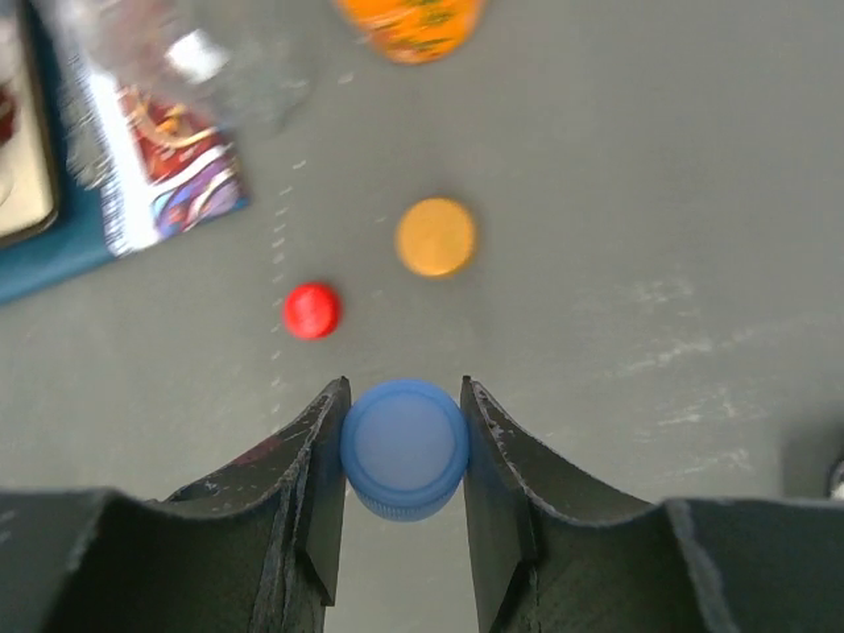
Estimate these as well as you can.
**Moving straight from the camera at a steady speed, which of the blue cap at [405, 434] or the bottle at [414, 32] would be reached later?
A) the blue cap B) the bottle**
B

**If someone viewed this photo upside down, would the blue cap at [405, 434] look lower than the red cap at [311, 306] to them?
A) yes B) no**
B

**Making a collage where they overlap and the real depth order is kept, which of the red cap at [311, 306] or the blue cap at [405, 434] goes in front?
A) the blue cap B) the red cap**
A

